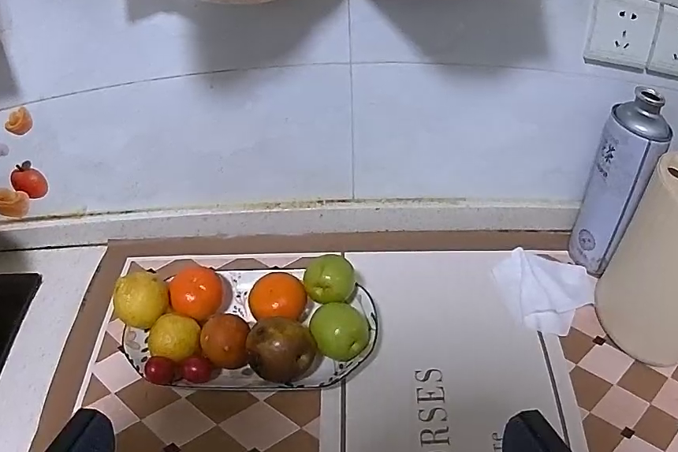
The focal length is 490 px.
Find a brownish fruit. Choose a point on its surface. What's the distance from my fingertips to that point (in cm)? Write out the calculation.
Where the fingertips would meet: at (310, 410), depth: about 12.9 cm
Brownish fruit: at (281, 349), depth: about 44.3 cm
Ahead = object depth - fingertip depth = 44.3 - 12.9 = 31.4 cm
Right of the fingertips: about -2.5 cm
Down from the fingertips: about 3.0 cm
Straight-line distance = sqrt(ahead^2 + right^2 + down^2) = sqrt(31.4^2 + (-2.5)^2 + 3.0^2) = 31.6 cm
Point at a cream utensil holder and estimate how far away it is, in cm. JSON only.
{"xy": [677, 285], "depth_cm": 38.6}
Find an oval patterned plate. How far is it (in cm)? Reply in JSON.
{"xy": [333, 371], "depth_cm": 48.1}
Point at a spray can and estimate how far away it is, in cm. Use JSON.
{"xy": [618, 183], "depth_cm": 46.5}
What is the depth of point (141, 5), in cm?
42.5
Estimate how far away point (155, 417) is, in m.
0.472
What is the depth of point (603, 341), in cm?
48.8
